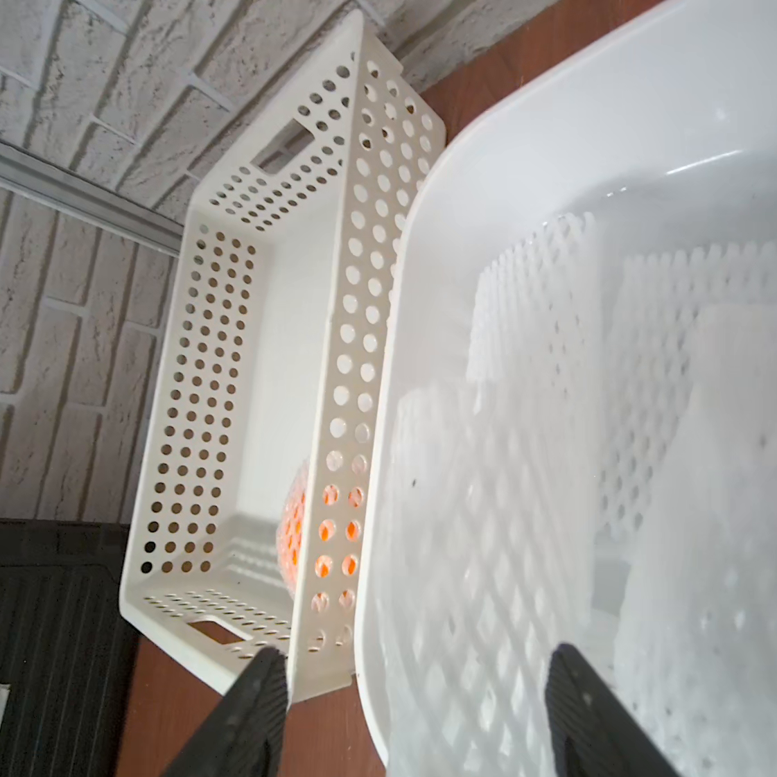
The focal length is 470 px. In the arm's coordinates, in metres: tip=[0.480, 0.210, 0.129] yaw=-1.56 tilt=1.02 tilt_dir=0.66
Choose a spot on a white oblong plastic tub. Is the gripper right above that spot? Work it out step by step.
White oblong plastic tub: at (676, 86)
Spot straight below the gripper: (636, 621)
Offset right in the picture ≈ 0.048 m
Offset up in the picture ≈ 0.164 m
Picture right, in the arm's axes = (cos(yaw), sin(yaw)) = (cos(-1.56), sin(-1.56)) = (0.011, -1.000)
Picture up, in the arm's axes = (-sin(yaw), cos(yaw)) = (1.000, 0.011)
Move = offset right × picture right + offset up × picture up = 0.048 × (0.011, -1.000) + 0.164 × (1.000, 0.011) = (0.165, -0.046) m
Goal = tip + move = (0.480, 0.210) + (0.165, -0.046) = (0.645, 0.164) m
Distance to move = √(0.165² + (-0.046)²) = 0.171 m
Lined up (within 0.02 m)? 0.171 ≥ 0.02, so no
